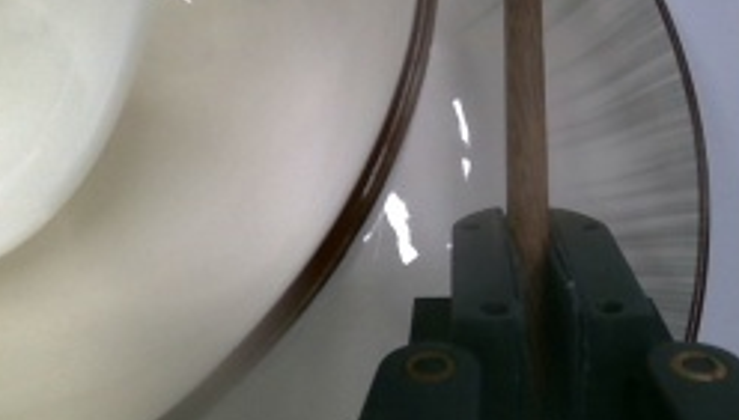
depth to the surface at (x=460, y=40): 11.6 cm
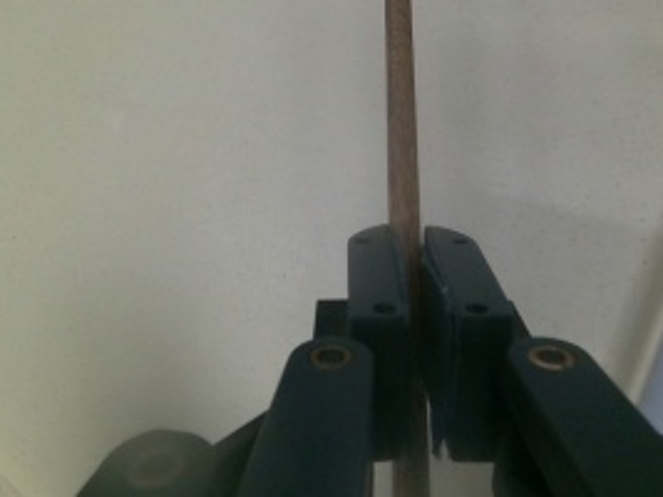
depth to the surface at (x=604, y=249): 12.9 cm
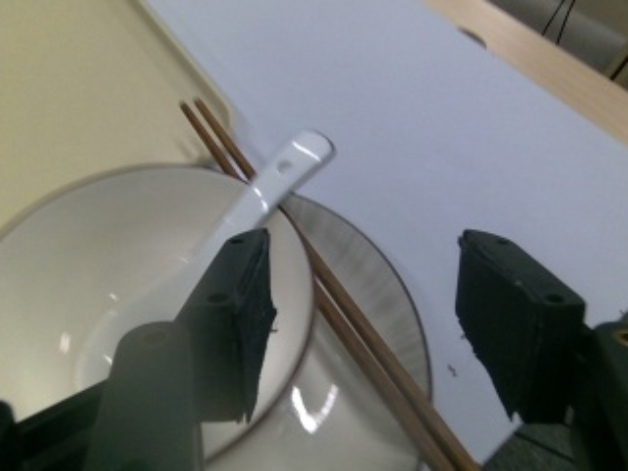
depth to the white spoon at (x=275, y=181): 15.7 cm
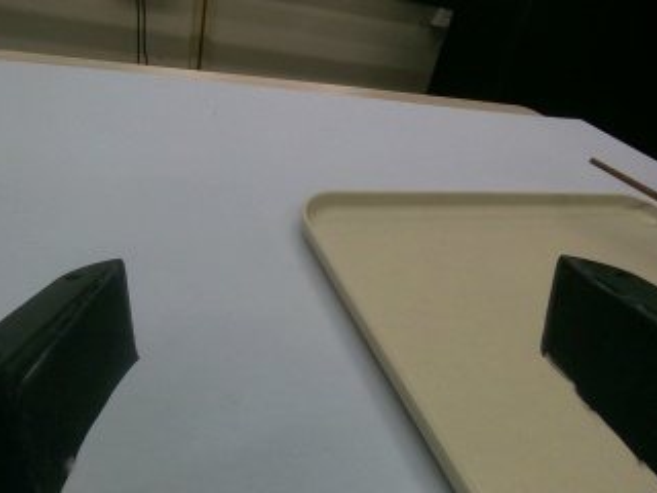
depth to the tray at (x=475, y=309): 26.6 cm
